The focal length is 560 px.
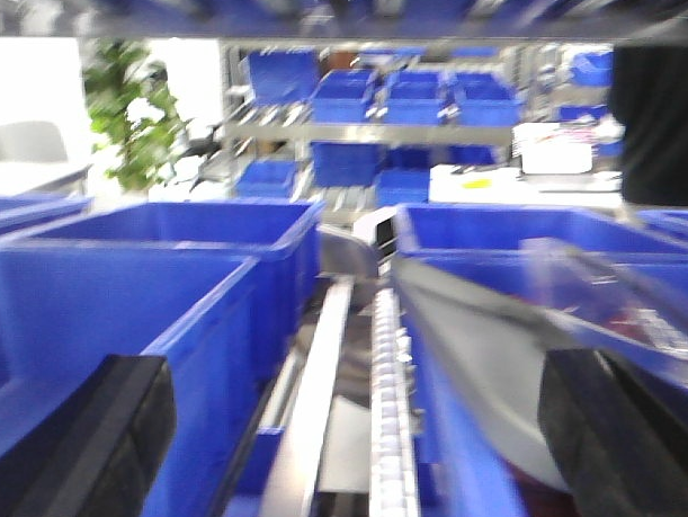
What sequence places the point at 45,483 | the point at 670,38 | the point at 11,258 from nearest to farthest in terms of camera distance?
the point at 45,483 → the point at 11,258 → the point at 670,38

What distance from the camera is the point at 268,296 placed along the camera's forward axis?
0.68 metres

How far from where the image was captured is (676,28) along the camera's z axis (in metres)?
0.84

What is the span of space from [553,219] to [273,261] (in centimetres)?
54.7

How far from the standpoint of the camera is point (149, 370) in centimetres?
11.4

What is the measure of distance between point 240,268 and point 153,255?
0.12 m

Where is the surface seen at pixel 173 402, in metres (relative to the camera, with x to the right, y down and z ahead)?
(-0.038, 0.032, 0.126)

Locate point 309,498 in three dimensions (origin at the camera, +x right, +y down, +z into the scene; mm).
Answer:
(-28, 190, 452)

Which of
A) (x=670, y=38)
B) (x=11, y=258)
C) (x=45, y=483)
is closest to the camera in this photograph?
(x=45, y=483)

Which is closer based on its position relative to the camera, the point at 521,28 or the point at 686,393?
the point at 686,393

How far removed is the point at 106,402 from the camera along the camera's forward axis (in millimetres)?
104

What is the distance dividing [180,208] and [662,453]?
3.266 feet

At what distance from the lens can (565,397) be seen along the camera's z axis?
0.362 ft

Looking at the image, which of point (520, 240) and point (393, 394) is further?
point (520, 240)

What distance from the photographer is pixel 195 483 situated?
0.48m

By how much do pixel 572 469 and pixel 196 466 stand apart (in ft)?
1.42

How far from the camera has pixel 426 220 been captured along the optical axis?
0.98 m

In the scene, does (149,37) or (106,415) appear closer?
(106,415)

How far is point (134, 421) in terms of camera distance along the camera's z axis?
101mm

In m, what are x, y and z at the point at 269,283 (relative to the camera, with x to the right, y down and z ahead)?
(-0.089, 0.030, 0.670)

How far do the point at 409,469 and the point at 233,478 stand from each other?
16.6 cm

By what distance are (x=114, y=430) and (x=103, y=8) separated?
0.93 meters

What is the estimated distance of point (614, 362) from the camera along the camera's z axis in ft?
0.37
